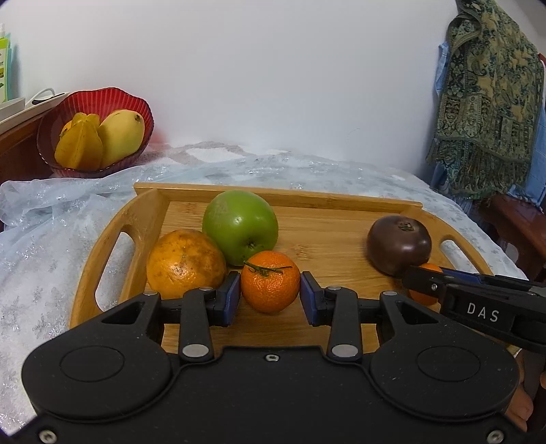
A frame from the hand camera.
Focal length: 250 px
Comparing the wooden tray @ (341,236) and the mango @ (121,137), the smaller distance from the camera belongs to the wooden tray.
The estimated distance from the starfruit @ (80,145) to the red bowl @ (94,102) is eighteen centimetres.
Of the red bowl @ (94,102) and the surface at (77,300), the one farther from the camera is the red bowl @ (94,102).
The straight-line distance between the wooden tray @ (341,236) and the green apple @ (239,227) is thirteen centimetres.
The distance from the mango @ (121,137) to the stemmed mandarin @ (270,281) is thirty-two centimetres.
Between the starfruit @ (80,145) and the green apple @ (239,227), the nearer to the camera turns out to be the green apple.
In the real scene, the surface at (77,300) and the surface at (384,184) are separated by fifty centimetres, point to point.
